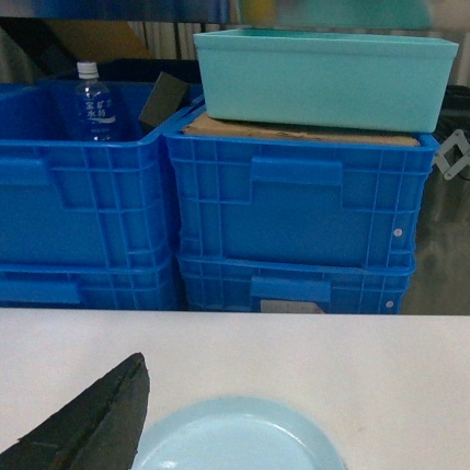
Input: Left or right: which way must the jaws travel to line up with the dark-blue crate at (288,202)?
Output: Left.
